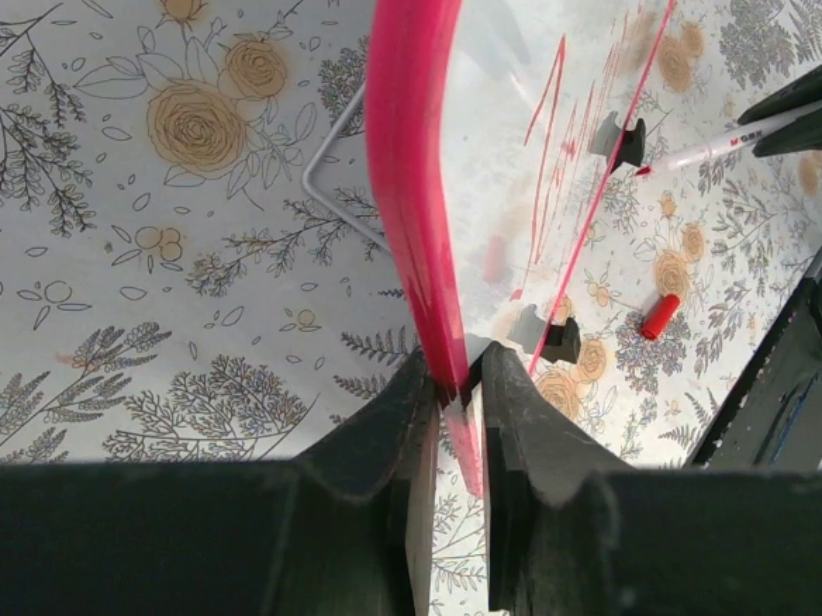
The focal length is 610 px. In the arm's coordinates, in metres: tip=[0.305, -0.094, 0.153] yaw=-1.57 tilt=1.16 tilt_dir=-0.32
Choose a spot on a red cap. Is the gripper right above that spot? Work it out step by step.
Red cap: at (660, 314)
Spot straight below the gripper: (280, 376)
Offset right in the image ≈ 0.259 m
Offset up in the image ≈ 0.048 m
Image right, in the arm's axes = (cos(yaw), sin(yaw)) = (cos(-1.57), sin(-1.57)) = (0.001, -1.000)
Image up, in the arm's axes = (-sin(yaw), cos(yaw)) = (1.000, 0.001)
Move = offset right × image right + offset up × image up = 0.259 × (0.001, -1.000) + 0.048 × (1.000, 0.001) = (0.048, -0.259) m
New position = tip + move = (0.305, -0.094) + (0.048, -0.259) = (0.353, -0.353) m
Distance to move = √(0.048² + (-0.259)²) = 0.263 m
Lined up (within 0.02 m)? 0.263 ≥ 0.02, so no
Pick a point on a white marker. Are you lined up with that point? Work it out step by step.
White marker: at (743, 137)
Spot straight below the gripper: (280, 376)
Offset right in the image ≈ 0.168 m
Offset up in the image ≈ 0.110 m
Image right, in the arm's axes = (cos(yaw), sin(yaw)) = (cos(-1.57), sin(-1.57)) = (0.001, -1.000)
Image up, in the arm's axes = (-sin(yaw), cos(yaw)) = (1.000, 0.001)
Move = offset right × image right + offset up × image up = 0.168 × (0.001, -1.000) + 0.110 × (1.000, 0.001) = (0.110, -0.168) m
New position = tip + move = (0.305, -0.094) + (0.110, -0.168) = (0.415, -0.262) m
Distance to move = √(0.110² + (-0.168)²) = 0.201 m
Lined up (within 0.02 m)? 0.201 ≥ 0.02, so no
